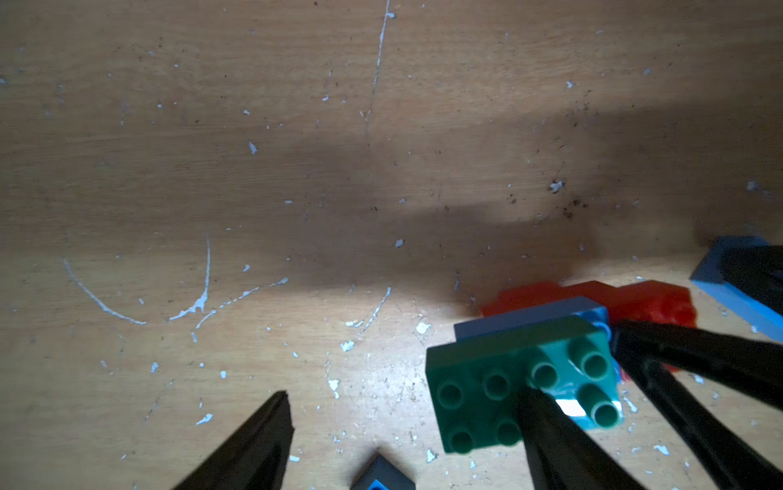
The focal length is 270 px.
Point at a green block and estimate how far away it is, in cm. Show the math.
Pixel: (479, 404)
Edges: (433, 403), (611, 367)
Span in the image = sqrt((611 - 433)^2 + (403 - 367)^2) = 182 px
True span: about 5.5 cm
Distance = focal length * true span / span in the image = 270 * 5.5 / 182 = 8.2 cm
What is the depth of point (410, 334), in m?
0.173
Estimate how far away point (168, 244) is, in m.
0.172
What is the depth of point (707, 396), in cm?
17.2
